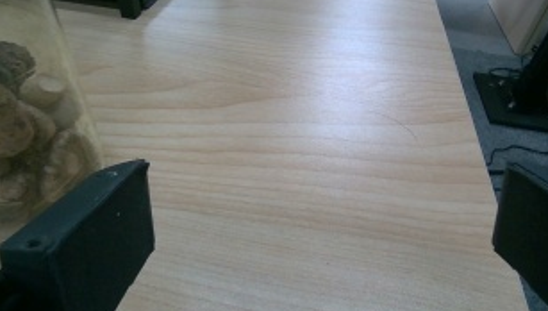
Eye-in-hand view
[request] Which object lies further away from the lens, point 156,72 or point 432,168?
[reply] Point 156,72
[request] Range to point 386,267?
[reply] 13.6 cm
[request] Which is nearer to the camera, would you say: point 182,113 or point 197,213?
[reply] Point 197,213
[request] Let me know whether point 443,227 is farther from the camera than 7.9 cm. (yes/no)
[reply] Yes
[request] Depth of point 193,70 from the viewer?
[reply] 21.7 cm
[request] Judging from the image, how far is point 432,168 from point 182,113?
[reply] 12.0 cm
